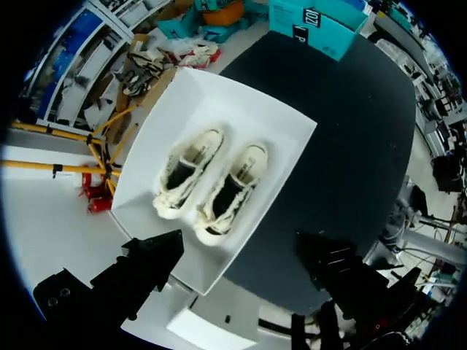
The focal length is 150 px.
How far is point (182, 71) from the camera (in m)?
0.254
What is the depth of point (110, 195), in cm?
119.6
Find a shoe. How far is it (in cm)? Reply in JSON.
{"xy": [229, 195], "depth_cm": 29.8}
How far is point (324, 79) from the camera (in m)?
0.336
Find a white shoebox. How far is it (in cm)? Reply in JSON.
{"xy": [200, 98], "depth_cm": 37.2}
